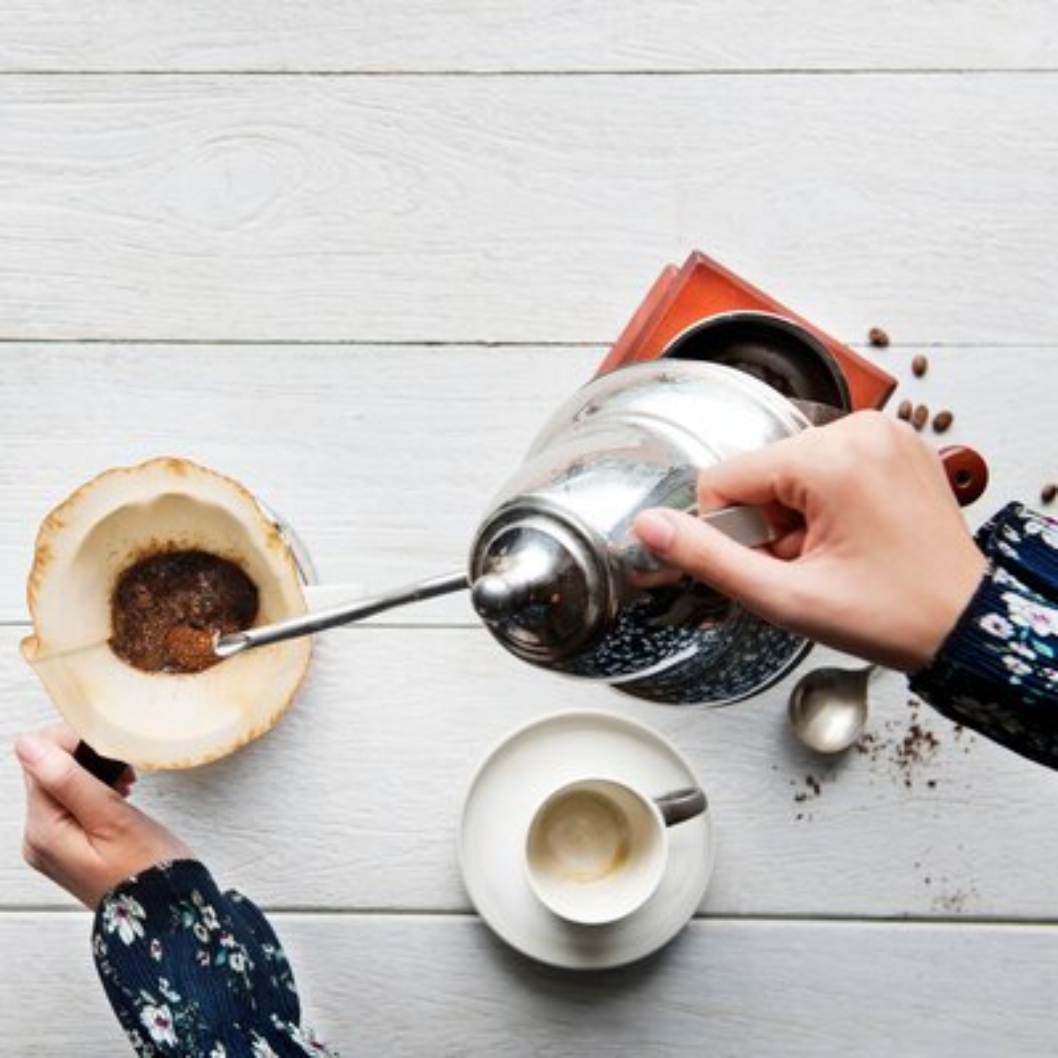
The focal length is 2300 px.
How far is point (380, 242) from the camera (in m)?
1.151
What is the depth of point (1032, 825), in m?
1.138
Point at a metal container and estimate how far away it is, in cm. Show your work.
Position in the image: (597, 558)
Opposite edges: (608, 680), (658, 361)
Size in the image = √((658 − 608)² + (680 − 361)²) = 323 px
Physical size ≈ 12.8 cm
Distance from the camera = focal length × physical size / size in the image = 2300 × 12.8 / 323 = 91.1 cm
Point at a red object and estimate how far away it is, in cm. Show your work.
Position in the image: (722, 298)
Opposite edges: (643, 303), (894, 380)
Size in the image = √((894 − 643)² + (380 − 303)²) = 263 px
Physical size ≈ 12.5 cm
Distance from the camera = focal length × physical size / size in the image = 2300 × 12.5 / 263 = 109.3 cm
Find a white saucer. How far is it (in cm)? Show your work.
Position in the image: (515, 807)
Opposite edges: (544, 717), (611, 966)
Size in the image = √((611 − 544)² + (966 − 717)²) = 258 px
Physical size ≈ 12.6 cm
Distance from the camera = focal length × physical size / size in the image = 2300 × 12.6 / 258 = 112.3 cm
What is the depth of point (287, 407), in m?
1.151
